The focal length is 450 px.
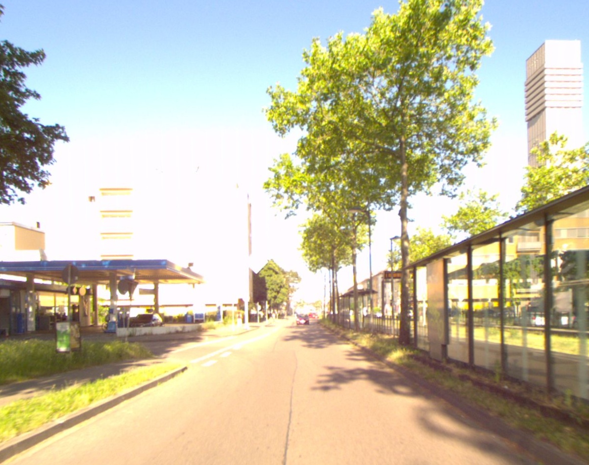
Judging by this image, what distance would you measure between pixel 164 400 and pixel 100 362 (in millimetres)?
5747

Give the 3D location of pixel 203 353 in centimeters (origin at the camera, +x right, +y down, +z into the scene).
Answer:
(-369, 498, 1792)

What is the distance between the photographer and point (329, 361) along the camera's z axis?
14264 mm

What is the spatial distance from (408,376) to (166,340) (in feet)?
64.1

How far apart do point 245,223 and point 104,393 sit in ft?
187

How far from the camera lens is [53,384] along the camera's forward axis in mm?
9905

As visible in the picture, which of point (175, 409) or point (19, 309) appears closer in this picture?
point (175, 409)

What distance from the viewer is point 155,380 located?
1014 cm

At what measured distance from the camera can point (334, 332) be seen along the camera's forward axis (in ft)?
106

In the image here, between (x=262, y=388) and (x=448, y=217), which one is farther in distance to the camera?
(x=448, y=217)

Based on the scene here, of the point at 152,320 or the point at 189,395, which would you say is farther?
the point at 152,320

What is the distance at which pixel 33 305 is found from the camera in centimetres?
3409

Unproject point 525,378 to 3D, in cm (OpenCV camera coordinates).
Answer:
(329, 207, 608)

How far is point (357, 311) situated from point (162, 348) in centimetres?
1153

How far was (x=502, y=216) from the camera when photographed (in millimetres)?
38974

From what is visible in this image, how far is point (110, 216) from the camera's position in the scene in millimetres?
64084

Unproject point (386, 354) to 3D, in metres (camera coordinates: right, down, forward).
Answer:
(2.80, 3.72, 13.20)

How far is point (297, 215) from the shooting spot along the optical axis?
89.7ft

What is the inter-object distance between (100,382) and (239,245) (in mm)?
54001

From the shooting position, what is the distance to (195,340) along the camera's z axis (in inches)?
1036

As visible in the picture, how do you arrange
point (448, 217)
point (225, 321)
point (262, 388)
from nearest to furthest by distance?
point (262, 388), point (448, 217), point (225, 321)

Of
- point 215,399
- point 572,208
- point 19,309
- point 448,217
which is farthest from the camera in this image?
point 448,217

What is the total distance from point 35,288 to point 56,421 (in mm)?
33873
